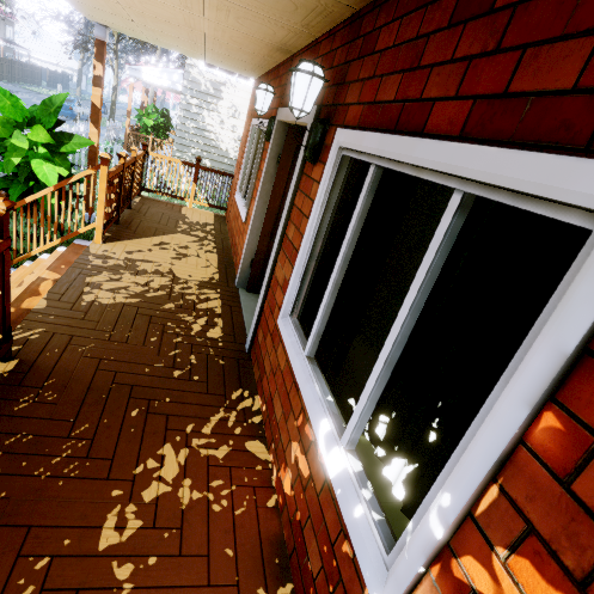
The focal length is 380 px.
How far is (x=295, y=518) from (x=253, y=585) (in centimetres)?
36

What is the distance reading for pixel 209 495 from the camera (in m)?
2.18

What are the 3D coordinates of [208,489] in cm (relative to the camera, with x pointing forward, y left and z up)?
(222, 53, -116)

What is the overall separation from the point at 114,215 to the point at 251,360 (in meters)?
3.73

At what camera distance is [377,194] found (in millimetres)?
2180

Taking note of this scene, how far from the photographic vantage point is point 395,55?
1938 mm

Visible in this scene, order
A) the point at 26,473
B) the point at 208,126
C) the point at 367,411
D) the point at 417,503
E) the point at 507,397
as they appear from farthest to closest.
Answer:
1. the point at 208,126
2. the point at 26,473
3. the point at 367,411
4. the point at 417,503
5. the point at 507,397

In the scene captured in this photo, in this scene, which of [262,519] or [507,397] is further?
[262,519]

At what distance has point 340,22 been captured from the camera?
2.90 meters

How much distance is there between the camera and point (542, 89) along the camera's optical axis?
3.48ft

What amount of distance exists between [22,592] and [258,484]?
4.12 ft

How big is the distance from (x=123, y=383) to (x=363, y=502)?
210 cm

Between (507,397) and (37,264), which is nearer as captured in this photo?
(507,397)

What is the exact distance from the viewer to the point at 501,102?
1.19 meters

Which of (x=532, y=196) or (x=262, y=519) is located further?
(x=262, y=519)

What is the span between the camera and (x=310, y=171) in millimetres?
2951

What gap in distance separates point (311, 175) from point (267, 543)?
2.43 m

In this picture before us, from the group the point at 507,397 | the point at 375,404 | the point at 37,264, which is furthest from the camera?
the point at 37,264

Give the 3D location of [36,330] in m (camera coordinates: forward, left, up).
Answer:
(3.07, 2.18, -0.28)

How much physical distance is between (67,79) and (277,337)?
237 feet

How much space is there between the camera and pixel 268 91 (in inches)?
176

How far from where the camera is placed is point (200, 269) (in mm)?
5386

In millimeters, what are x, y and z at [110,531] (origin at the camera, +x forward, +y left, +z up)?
(1825, 940, -1180)
